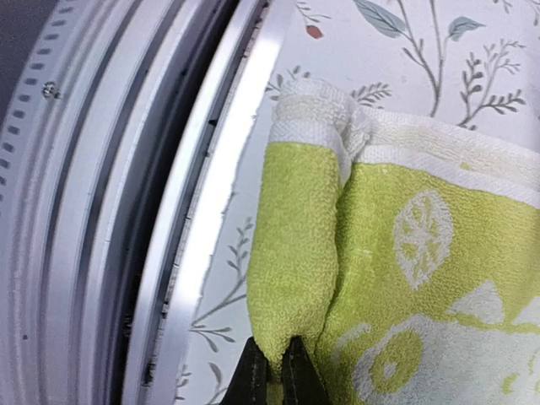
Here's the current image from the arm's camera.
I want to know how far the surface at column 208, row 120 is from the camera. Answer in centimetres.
13.4 cm
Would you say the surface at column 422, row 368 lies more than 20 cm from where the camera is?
No
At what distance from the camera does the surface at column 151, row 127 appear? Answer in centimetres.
12.2 cm
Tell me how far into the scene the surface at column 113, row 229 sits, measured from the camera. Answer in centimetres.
11.8 cm
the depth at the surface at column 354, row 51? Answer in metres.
0.108 m
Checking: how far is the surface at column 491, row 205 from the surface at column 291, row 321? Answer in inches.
3.3 in
